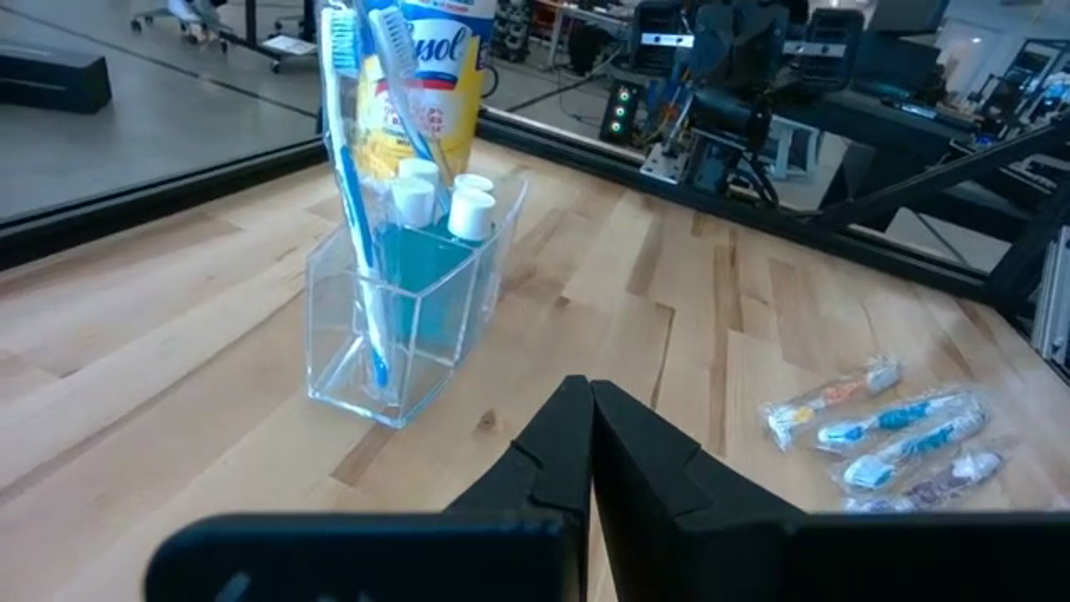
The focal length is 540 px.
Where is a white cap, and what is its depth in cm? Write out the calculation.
Location: (473, 203)
Opposite edges: (468, 240), (474, 190)
Apparent size = √((474 − 468)² + (240 − 190)²) = 50 px
Physical size ≈ 2.6 cm
Depth = focal length × physical size / apparent size = 540 × 2.6 / 50 = 28.1 cm
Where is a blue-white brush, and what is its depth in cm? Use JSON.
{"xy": [340, 44], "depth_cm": 25.1}
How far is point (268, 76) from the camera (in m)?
3.805
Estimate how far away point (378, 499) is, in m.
0.231
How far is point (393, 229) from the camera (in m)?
0.273
